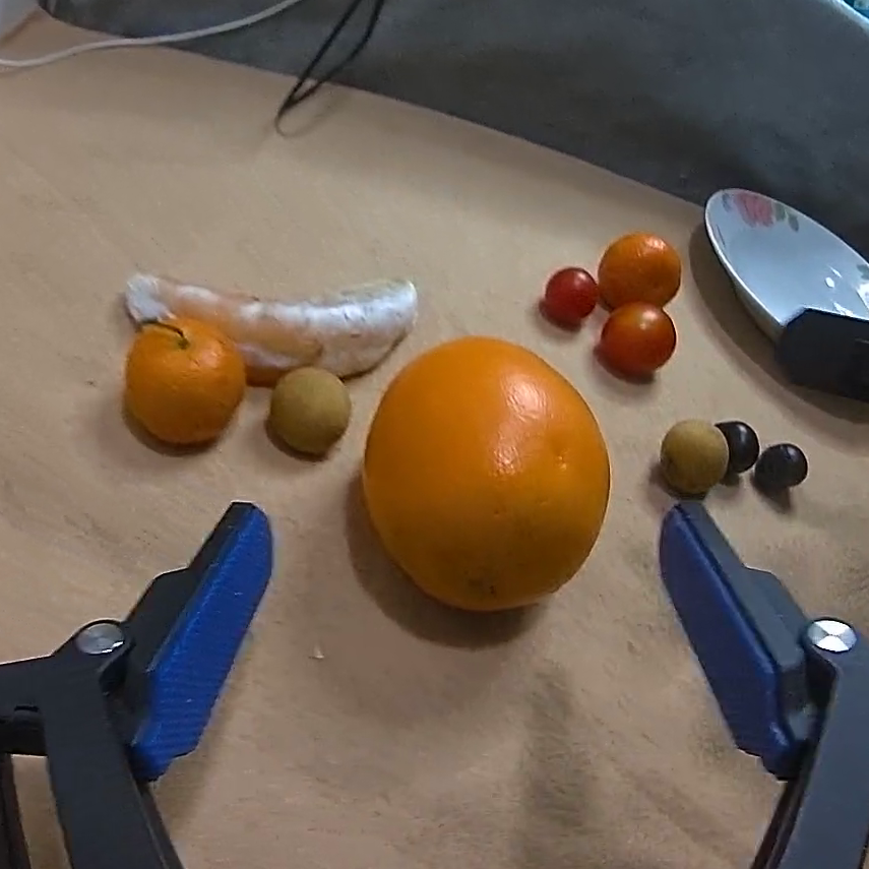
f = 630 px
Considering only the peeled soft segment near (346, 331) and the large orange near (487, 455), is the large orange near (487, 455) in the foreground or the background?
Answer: The foreground
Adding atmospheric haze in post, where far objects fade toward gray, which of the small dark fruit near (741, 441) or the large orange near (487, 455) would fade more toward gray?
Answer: The small dark fruit
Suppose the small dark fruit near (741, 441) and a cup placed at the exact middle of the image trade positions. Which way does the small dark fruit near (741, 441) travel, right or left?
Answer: Left
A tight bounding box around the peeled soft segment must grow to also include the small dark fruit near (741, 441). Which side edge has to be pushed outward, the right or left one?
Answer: Right
